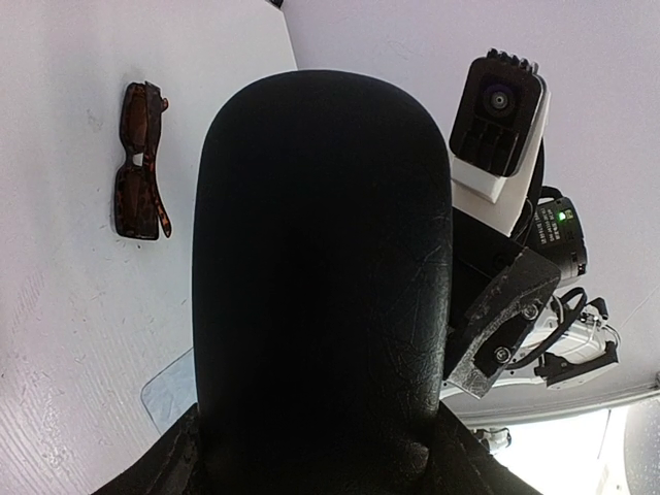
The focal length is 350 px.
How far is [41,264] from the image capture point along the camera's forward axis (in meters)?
0.186

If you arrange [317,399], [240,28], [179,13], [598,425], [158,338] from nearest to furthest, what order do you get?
[317,399]
[158,338]
[179,13]
[240,28]
[598,425]

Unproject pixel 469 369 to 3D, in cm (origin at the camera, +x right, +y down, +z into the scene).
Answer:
(5.8, 5.0, 12.4)

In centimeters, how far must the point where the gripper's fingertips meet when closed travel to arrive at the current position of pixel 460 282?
9.0

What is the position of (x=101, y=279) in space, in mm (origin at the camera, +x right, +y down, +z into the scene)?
(-167, 29, 231)

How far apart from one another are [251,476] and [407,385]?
4.5 cm

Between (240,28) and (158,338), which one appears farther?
(240,28)

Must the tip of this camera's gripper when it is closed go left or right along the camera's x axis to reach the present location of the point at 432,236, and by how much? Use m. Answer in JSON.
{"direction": "right", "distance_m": 0.027}

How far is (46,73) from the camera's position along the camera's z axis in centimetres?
19.1

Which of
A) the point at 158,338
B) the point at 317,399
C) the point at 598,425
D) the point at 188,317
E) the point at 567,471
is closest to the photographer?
the point at 317,399

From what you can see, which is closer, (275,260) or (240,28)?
(275,260)

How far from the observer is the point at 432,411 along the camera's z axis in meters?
0.078

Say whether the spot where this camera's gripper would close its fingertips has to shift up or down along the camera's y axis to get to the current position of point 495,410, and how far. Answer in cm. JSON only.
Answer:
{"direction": "down", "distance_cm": 35.1}

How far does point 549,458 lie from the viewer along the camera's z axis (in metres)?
2.239

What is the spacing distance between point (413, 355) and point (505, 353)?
74mm

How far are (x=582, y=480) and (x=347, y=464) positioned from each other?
4.045m

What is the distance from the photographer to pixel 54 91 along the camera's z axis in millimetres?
199

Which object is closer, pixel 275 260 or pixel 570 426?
pixel 275 260

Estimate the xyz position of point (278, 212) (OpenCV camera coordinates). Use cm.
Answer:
(-0.9, -0.6, 7.7)

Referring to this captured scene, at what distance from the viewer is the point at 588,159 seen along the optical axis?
1.718 ft

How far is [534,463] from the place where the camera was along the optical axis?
2.205 m

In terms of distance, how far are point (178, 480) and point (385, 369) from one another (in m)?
0.055

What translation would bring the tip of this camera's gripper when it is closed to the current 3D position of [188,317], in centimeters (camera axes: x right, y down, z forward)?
(-12.4, 1.8, 21.8)

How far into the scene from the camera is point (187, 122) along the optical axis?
0.343 meters

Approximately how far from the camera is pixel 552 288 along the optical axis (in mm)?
119

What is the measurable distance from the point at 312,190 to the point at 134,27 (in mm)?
340

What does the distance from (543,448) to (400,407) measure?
3153 mm
